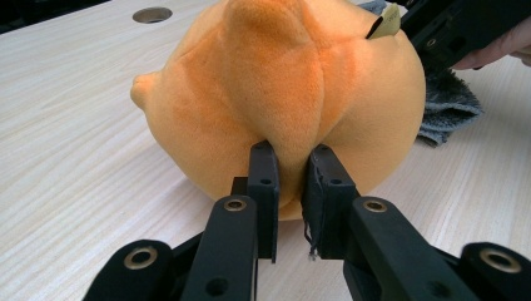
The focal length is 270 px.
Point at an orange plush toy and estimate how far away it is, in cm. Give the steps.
Position in the image: (282, 94)
Edge pixels: (200, 186), (375, 15)
Apparent size = √((375 - 200)² + (186 - 15)²) = 245 px
Actual size ≈ 10.0 cm
Distance from the camera = focal length · actual size / apparent size = 270 · 10.0 / 245 = 11.0 cm
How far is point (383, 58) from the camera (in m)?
0.107
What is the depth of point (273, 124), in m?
0.092
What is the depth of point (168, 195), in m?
0.173
